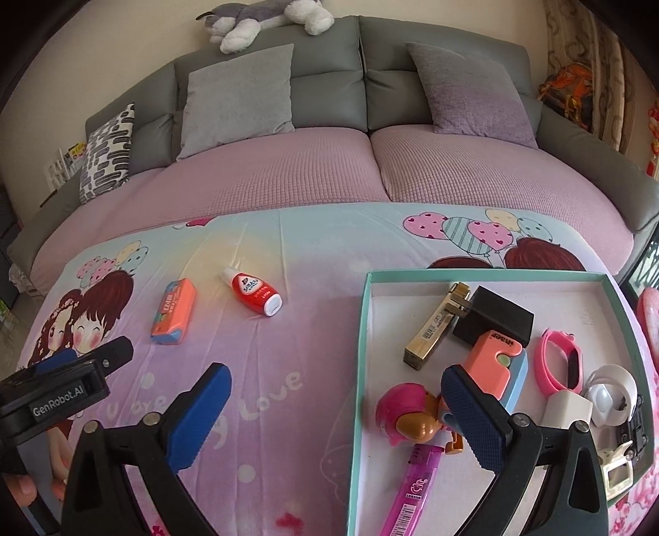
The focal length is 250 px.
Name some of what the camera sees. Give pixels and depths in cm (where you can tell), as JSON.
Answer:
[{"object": "black box", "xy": [498, 317], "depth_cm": 14.3}, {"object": "white charger", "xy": [566, 407]}, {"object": "purple lighter", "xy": [414, 486], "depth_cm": 11.4}, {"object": "grey sofa", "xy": [329, 83], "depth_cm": 64.6}, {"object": "gold lighter", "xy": [433, 325], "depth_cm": 17.2}, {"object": "pink band", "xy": [555, 363]}]

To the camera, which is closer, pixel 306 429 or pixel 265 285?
pixel 306 429

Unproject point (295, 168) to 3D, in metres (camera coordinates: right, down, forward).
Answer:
(-0.074, -0.238, 0.444)

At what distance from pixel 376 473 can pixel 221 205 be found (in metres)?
0.437

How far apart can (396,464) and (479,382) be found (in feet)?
0.245

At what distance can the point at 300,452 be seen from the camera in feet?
0.475

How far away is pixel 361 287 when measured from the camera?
0.752 feet

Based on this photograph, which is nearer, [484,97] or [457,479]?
[457,479]

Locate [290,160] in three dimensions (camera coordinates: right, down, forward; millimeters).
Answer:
(-91, -273, 472)

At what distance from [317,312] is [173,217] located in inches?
14.80

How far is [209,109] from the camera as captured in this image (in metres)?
0.567

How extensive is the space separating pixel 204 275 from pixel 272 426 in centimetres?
18.4

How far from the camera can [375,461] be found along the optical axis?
0.447 feet

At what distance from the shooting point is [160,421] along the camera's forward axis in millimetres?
61

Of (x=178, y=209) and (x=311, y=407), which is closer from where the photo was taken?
(x=311, y=407)

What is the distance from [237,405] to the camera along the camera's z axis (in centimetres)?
17.0

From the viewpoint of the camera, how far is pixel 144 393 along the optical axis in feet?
0.570

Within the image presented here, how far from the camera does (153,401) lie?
169 millimetres
